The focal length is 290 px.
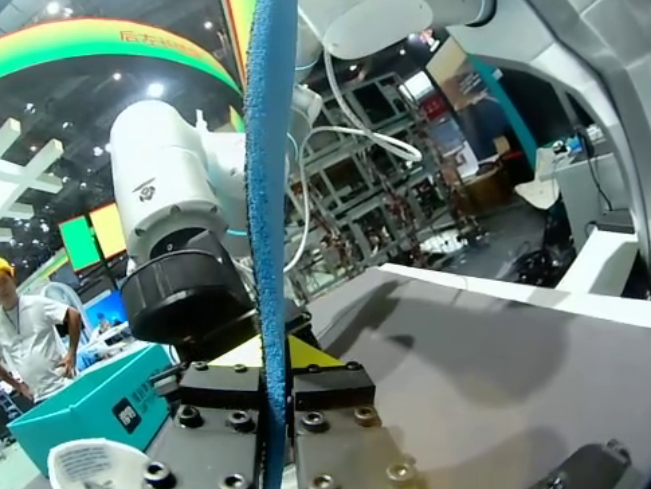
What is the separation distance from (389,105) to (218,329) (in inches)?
101.95

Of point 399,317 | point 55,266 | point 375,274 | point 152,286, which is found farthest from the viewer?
point 55,266

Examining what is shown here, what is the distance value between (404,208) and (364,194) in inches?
16.13

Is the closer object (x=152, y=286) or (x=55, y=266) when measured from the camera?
(x=152, y=286)

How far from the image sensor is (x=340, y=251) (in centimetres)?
236.8

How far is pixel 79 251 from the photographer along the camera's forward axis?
4.95m

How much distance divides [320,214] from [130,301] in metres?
2.17

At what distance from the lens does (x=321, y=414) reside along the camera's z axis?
0.07 meters

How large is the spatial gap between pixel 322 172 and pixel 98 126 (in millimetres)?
4924

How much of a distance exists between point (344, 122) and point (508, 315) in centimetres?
228.2

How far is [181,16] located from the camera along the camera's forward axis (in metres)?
3.11

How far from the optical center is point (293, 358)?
94 millimetres

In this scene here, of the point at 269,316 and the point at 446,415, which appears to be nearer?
the point at 269,316

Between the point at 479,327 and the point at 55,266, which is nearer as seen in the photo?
the point at 479,327

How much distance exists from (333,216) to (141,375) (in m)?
1.98

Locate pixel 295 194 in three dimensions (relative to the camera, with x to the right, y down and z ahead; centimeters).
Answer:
(-23.9, -41.2, 229.5)

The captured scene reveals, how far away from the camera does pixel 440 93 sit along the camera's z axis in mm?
4451

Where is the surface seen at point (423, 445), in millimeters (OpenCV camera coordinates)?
(92, 174, 192)

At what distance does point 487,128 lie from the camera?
3.94 metres

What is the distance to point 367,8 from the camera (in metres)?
0.22

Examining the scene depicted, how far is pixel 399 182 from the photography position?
244.2 cm

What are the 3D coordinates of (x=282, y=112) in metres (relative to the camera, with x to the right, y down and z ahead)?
(-0.010, -0.031, 0.061)

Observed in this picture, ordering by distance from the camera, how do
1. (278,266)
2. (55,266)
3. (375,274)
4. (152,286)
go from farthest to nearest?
(55,266) > (375,274) > (152,286) > (278,266)
